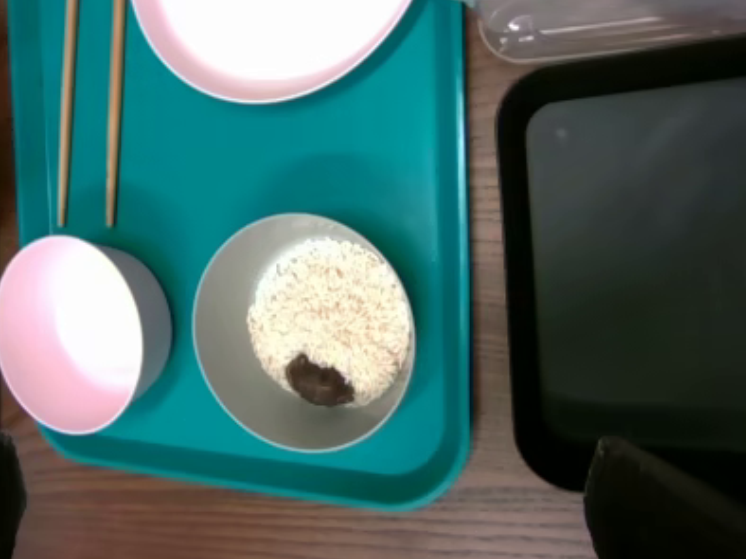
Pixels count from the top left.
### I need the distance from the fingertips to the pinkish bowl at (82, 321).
34.4 centimetres.

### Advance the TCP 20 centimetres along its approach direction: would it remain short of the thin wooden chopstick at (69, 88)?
Yep.

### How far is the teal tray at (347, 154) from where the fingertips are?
25.9 centimetres.

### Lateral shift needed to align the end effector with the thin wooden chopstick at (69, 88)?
Left: 15.9 centimetres.

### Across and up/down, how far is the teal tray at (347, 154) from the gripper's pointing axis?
Right: 2.4 centimetres, then down: 2.4 centimetres.

